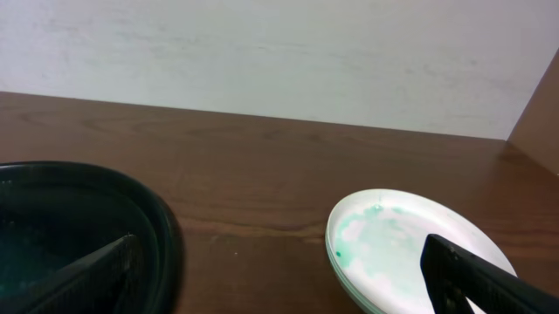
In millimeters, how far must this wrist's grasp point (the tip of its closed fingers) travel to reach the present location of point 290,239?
235

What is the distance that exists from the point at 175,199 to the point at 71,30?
1.392ft

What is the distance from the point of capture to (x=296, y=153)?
491mm

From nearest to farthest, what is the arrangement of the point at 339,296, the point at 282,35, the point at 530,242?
the point at 339,296 → the point at 530,242 → the point at 282,35

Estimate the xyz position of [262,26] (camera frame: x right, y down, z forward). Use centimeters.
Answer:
(-2.7, -24.2, 52.9)

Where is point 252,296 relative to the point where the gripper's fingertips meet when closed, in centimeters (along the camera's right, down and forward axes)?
(-2.2, 9.3, 16.2)

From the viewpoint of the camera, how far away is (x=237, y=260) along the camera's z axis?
289 millimetres

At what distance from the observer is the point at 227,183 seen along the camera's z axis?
399 mm

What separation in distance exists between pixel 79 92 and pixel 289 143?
45.4 cm

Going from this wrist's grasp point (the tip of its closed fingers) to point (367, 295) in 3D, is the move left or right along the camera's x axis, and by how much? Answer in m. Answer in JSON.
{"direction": "right", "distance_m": 0.083}

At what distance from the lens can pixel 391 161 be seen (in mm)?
506

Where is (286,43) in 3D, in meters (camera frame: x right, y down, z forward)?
(0.019, -0.217, 0.545)

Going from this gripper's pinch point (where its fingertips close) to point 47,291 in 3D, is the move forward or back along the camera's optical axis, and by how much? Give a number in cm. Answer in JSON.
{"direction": "back", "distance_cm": 3.5}

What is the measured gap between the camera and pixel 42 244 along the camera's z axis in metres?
0.276

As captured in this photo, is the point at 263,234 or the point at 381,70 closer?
the point at 263,234

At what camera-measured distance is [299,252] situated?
306mm

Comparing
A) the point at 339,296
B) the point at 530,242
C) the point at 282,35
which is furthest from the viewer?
the point at 282,35

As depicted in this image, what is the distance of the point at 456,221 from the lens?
13.13 inches

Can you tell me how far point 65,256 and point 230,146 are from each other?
27.8 cm

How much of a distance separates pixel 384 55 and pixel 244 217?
1.416 feet

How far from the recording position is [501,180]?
49.1 cm

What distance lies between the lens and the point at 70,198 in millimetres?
334

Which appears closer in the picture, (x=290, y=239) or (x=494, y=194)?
(x=290, y=239)

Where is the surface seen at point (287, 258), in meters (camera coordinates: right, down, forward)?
(0.011, 0.108, 0.298)

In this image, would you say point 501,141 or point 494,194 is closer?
point 494,194

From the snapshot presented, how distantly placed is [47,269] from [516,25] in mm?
807

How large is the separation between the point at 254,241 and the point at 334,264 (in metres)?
0.090
